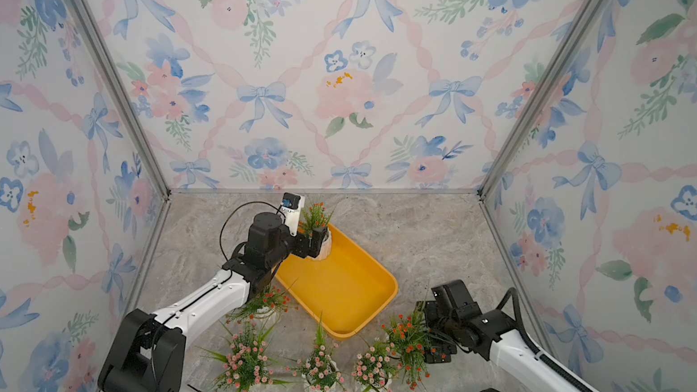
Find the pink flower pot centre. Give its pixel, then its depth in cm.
(320, 375), 68.7 cm
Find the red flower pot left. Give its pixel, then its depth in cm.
(263, 311), 87.5 cm
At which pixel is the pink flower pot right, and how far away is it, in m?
(373, 371), 0.700 m
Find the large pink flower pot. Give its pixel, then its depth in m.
(247, 364), 0.693 m
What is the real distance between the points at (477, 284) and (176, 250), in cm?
92.8
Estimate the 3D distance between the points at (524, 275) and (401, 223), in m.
0.411
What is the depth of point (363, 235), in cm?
111.2
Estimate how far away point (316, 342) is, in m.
0.750
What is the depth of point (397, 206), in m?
1.186
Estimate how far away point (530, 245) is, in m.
1.025
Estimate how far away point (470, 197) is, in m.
1.221
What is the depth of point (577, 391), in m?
0.464
